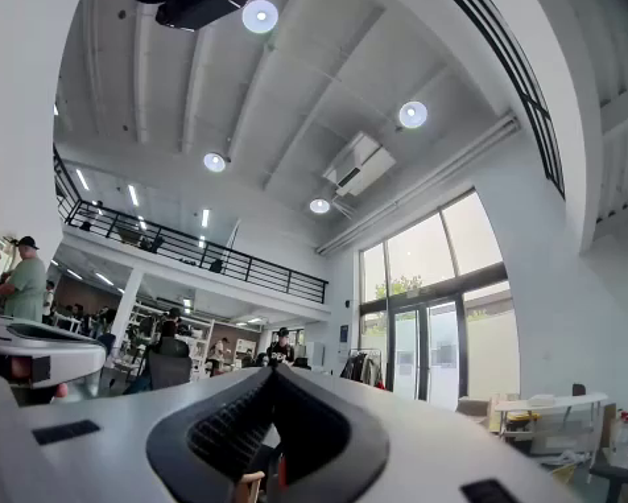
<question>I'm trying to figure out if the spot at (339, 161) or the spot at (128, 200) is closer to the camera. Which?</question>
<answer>spot at (339, 161)</answer>
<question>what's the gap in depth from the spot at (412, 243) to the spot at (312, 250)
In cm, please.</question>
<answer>205</answer>
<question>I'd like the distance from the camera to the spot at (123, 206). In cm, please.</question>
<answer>657</answer>
